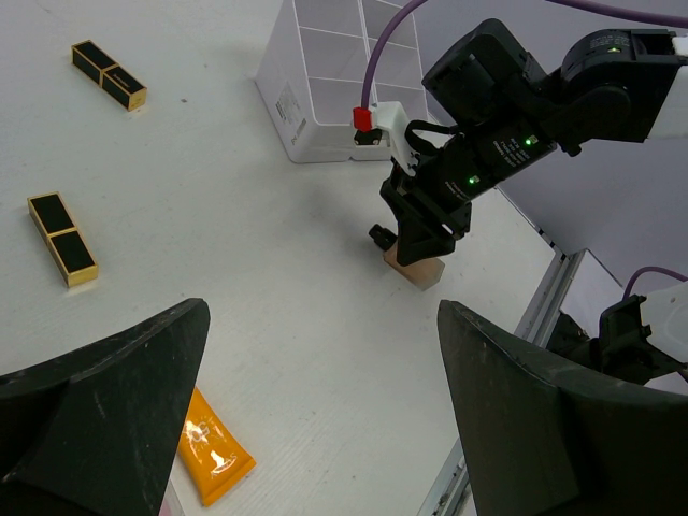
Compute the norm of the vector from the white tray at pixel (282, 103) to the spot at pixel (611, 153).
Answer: 52.0 centimetres.
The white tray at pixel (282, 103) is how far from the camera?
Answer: 50.2 centimetres.
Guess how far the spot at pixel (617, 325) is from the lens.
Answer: 47.9 centimetres.
